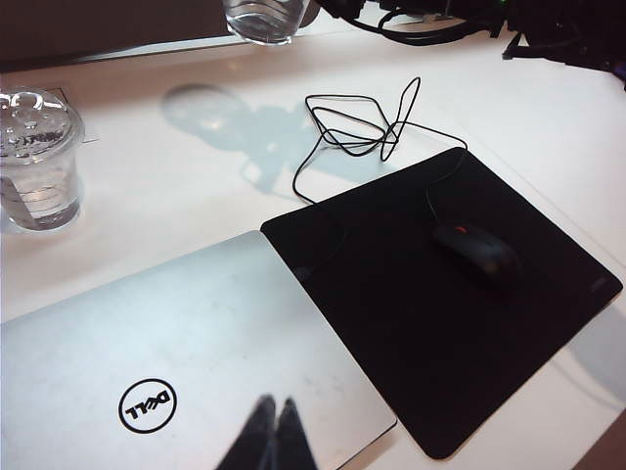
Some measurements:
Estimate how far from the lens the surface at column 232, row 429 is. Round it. 0.34 metres
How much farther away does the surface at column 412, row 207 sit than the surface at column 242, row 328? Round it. 0.17 metres
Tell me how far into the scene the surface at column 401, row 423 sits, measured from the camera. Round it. 0.38 metres
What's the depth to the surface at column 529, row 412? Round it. 0.42 metres
